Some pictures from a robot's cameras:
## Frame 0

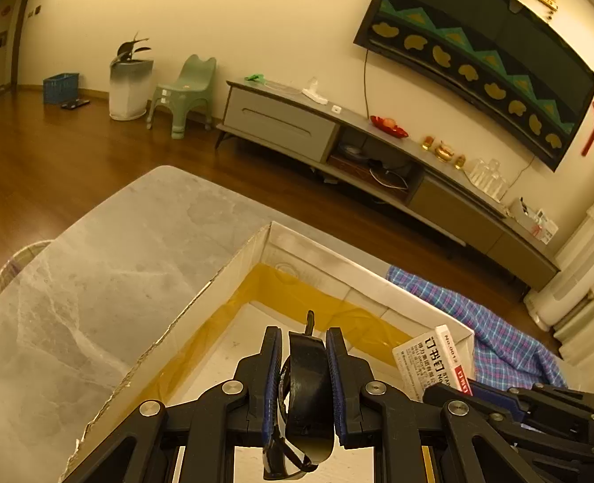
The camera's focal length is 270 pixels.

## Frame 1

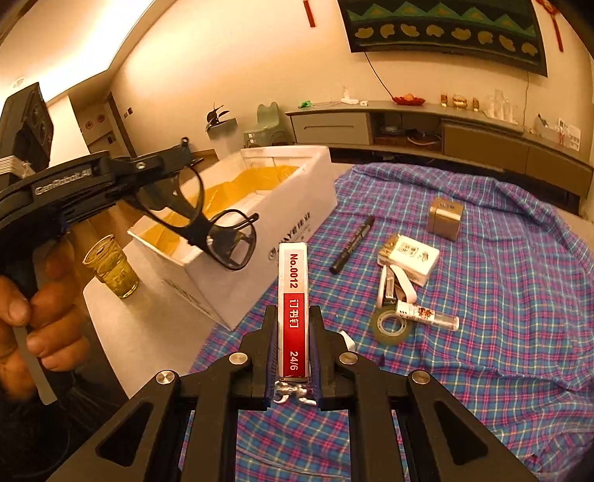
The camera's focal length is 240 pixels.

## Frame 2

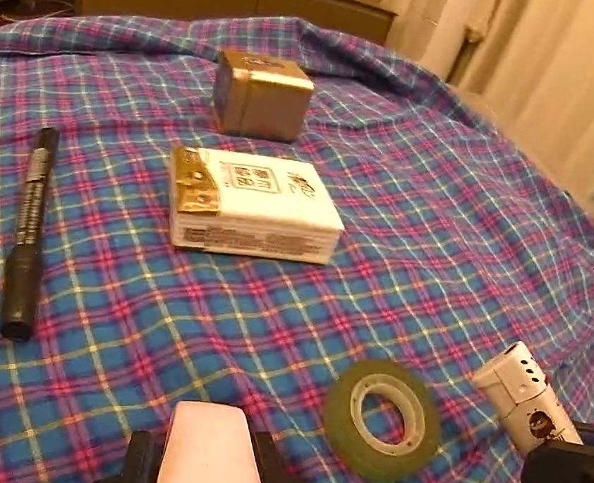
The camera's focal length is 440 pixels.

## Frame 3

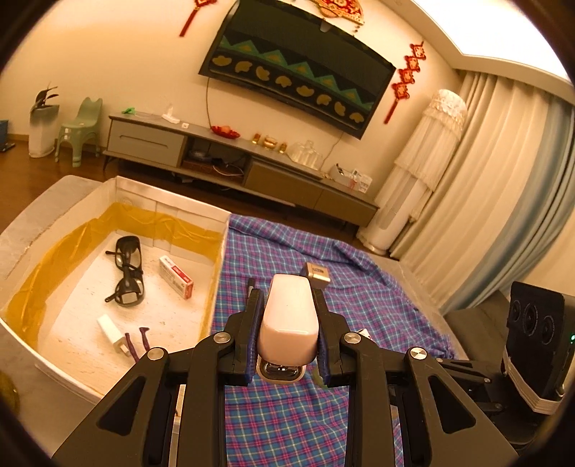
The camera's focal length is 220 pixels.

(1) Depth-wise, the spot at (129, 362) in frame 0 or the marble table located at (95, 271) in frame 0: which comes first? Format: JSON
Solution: {"result": "spot at (129, 362) in frame 0"}
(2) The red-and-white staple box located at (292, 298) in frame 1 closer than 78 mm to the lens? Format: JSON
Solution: {"result": false}
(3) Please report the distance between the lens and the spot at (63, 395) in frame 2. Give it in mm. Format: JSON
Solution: {"result_mm": 121}
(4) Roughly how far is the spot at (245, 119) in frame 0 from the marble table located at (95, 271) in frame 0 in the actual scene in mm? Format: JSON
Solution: {"result_mm": 1316}
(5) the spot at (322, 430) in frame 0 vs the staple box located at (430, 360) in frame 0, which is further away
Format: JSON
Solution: {"result": "staple box located at (430, 360) in frame 0"}
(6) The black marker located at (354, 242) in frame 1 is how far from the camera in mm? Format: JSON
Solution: {"result_mm": 350}
